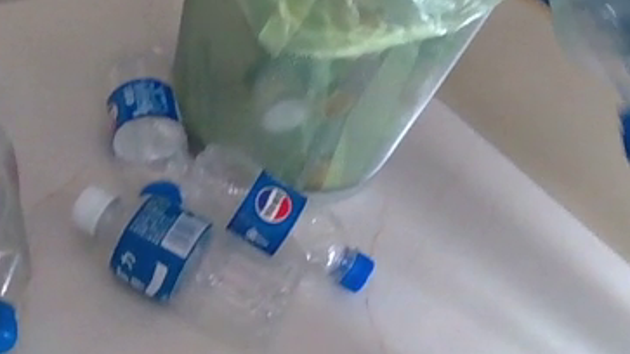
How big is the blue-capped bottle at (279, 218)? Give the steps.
Real span ~ 16.0 cm
Endpoints: (191, 164), (370, 273)
Span in pixels = sqrt((370 - 191)**2 + (273 - 164)**2) = 210 px
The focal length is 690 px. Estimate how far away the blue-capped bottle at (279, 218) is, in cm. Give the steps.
Distance from the camera = focal length * real span / span in pixels = 690 * 16.0 / 210 = 52.6 cm
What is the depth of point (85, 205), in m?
0.46
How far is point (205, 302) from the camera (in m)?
0.48
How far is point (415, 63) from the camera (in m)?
0.48
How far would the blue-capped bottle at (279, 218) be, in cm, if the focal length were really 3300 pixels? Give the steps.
Distance from the camera = focal length * real span / span in pixels = 3300 * 16.0 / 210 = 251.4 cm
